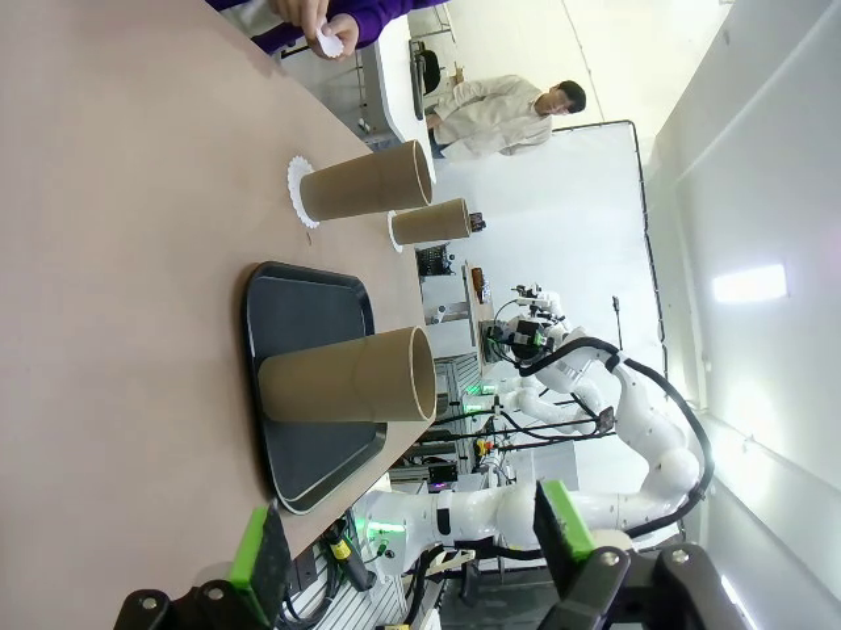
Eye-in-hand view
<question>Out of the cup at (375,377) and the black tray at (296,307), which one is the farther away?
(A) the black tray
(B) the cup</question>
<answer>A</answer>
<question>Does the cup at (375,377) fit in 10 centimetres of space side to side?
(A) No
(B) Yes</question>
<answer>B</answer>
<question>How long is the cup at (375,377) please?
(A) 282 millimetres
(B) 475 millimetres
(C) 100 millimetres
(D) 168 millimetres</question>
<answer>D</answer>
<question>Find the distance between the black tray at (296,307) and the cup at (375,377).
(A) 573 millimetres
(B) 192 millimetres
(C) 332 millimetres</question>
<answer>B</answer>
